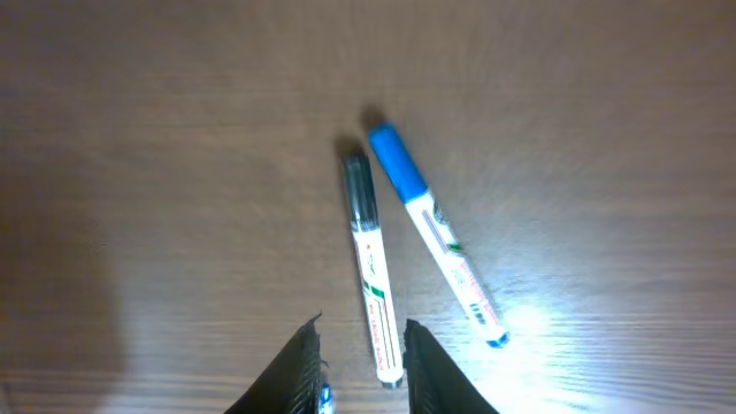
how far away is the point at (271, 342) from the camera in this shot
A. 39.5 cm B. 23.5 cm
B
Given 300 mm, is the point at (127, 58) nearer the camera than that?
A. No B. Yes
B
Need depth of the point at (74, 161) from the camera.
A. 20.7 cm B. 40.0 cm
A
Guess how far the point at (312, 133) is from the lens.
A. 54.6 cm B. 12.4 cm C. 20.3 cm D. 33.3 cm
C
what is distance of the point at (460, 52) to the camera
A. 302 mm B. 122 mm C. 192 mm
C
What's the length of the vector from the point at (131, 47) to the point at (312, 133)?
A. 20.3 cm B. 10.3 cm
B
